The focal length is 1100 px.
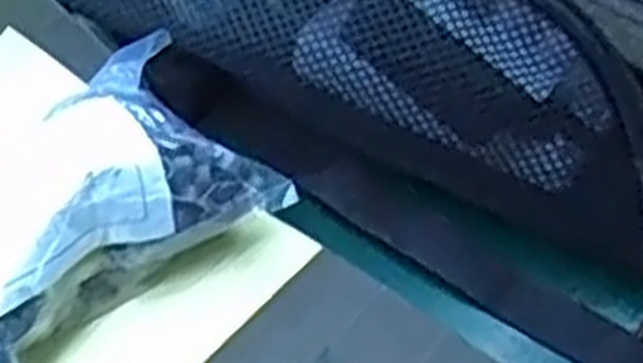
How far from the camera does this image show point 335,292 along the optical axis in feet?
1.400

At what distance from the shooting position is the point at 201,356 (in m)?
0.399

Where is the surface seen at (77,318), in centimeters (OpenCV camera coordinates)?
(-9.1, 5.1, 40.8)

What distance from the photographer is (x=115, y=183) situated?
392 mm

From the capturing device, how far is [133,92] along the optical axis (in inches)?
16.87

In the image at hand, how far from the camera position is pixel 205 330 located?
0.409 m

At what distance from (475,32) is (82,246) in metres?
0.171

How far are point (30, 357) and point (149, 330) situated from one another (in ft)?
0.145

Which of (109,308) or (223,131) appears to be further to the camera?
(223,131)

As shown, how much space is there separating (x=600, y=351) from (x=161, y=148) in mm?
181

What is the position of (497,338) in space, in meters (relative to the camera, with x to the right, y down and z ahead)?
(0.067, 0.059, 0.424)

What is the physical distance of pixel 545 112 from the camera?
1.406 ft

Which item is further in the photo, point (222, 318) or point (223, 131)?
point (223, 131)

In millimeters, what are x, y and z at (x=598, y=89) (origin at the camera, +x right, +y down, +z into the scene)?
(107, -36, 428)

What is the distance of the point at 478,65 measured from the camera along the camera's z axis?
1.411ft

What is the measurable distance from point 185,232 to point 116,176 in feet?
0.122

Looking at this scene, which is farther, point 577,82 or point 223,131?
point 223,131

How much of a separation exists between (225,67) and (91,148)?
0.087 meters

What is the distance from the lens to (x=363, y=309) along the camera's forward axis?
42.1 centimetres

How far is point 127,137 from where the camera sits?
40.4cm

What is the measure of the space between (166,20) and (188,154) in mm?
89
